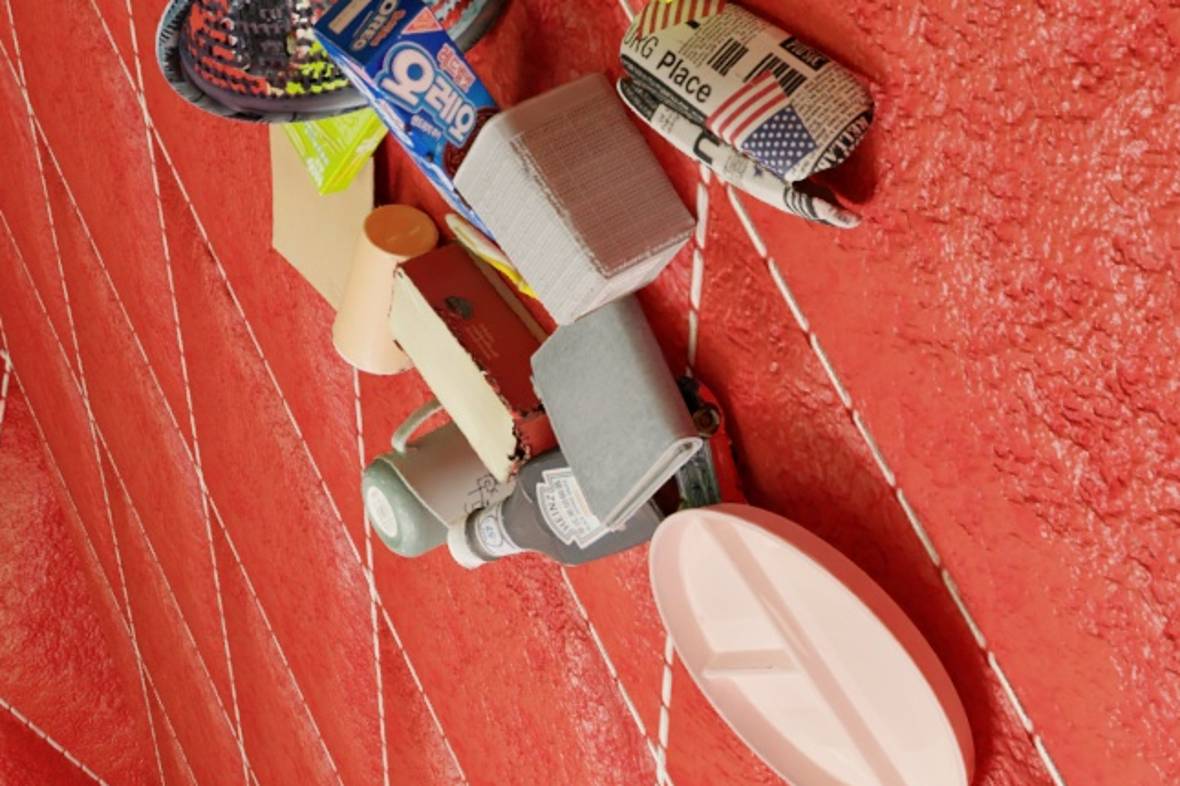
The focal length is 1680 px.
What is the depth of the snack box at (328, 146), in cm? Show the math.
Edge pixels: (305, 167), (384, 123)
Physical span: about 6.8 cm
Span in the image = sqrt((384 - 305)^2 + (167 - 123)^2) = 90 px
Distance = focal length * physical span / span in the image = 1680 * 6.8 / 90 = 126.9 cm
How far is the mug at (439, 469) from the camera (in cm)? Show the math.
Edge pixels: (370, 527), (469, 443)
Physical span: about 10.0 cm
Span in the image = sqrt((469 - 370)^2 + (527 - 443)^2) = 130 px
Distance = focal length * physical span / span in the image = 1680 * 10.0 / 130 = 129.2 cm
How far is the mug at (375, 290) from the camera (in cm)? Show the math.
Edge pixels: (402, 204), (366, 373)
Physical span: about 13.4 cm
Span in the image = sqrt((402 - 366)^2 + (373 - 204)^2) = 173 px
Distance = focal length * physical span / span in the image = 1680 * 13.4 / 173 = 130.1 cm
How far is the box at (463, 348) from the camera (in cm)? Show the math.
Edge pixels: (415, 257), (555, 449)
Physical span: about 17.1 cm
Span in the image = sqrt((555 - 415)^2 + (449 - 257)^2) = 238 px
Distance = focal length * physical span / span in the image = 1680 * 17.1 / 238 = 120.7 cm
